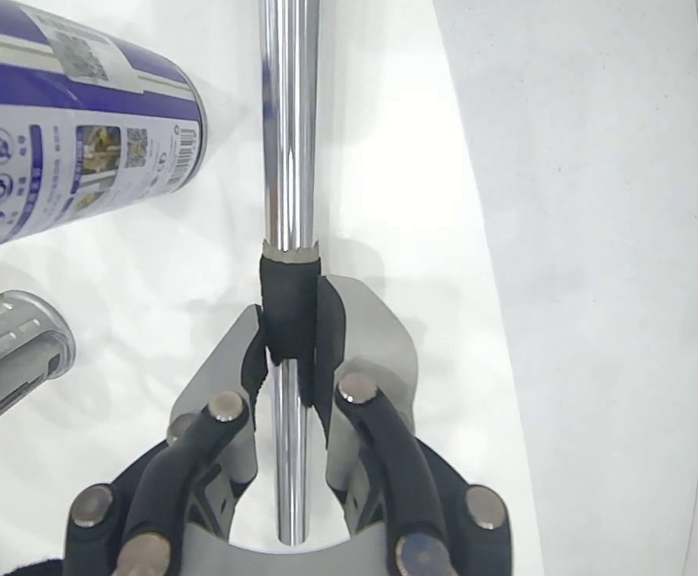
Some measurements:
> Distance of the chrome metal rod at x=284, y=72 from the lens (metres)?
roughly 0.083 metres
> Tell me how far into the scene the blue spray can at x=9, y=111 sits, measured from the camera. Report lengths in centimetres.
roughly 4.7 centimetres
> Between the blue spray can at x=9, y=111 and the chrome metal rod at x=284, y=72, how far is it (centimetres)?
roughly 5.5 centimetres
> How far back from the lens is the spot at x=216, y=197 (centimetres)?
roughly 12.2 centimetres
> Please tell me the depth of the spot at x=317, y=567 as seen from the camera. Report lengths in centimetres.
roughly 5.6 centimetres
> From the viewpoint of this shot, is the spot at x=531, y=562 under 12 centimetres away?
nope
